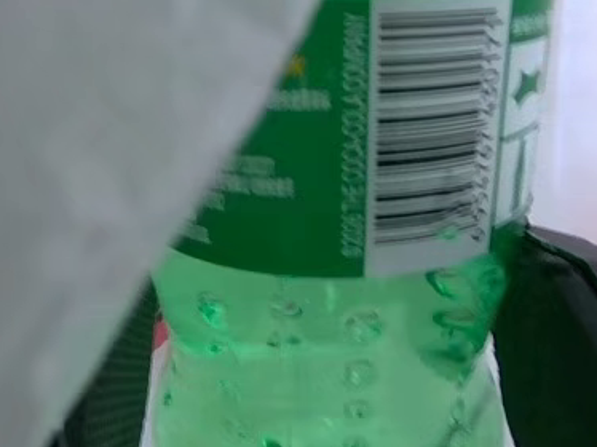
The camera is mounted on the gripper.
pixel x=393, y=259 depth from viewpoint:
7.5 cm.
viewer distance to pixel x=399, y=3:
6.1 cm.
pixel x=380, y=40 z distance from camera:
6.2 cm.
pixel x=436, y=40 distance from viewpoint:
6.3 cm.
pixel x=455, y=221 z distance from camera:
7.5 cm.
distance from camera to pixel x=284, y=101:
6.4 cm.
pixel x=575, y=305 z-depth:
7.2 cm.
